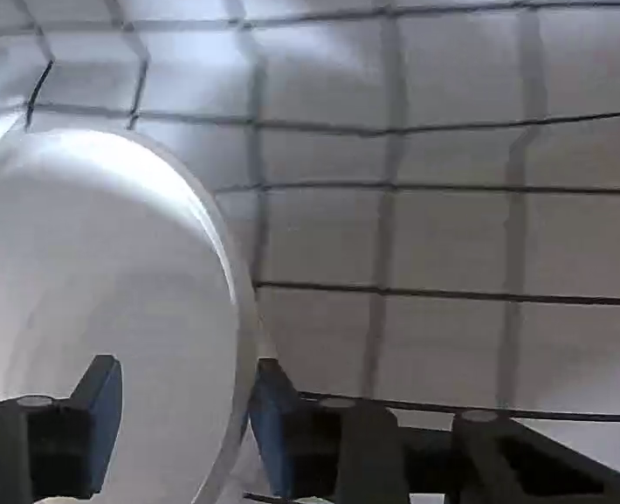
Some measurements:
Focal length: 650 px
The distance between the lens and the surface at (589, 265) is 21.6 cm.
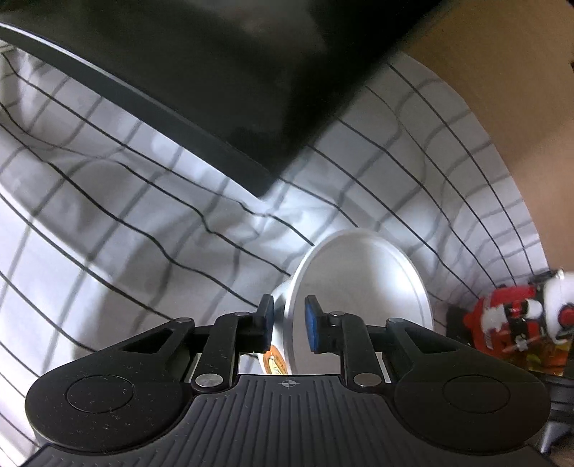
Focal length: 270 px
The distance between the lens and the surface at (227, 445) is 3.9 cm.
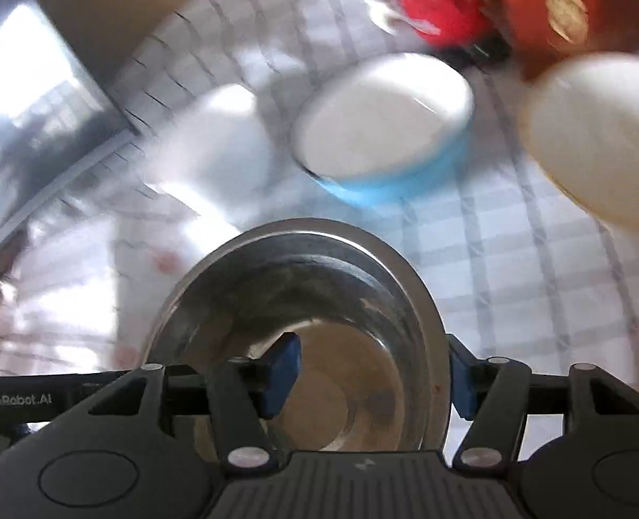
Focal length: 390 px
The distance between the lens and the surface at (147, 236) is 46.2 cm.
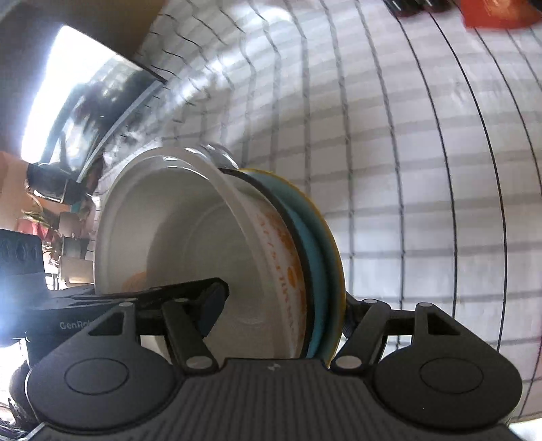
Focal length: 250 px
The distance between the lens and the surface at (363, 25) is 24.0 cm.
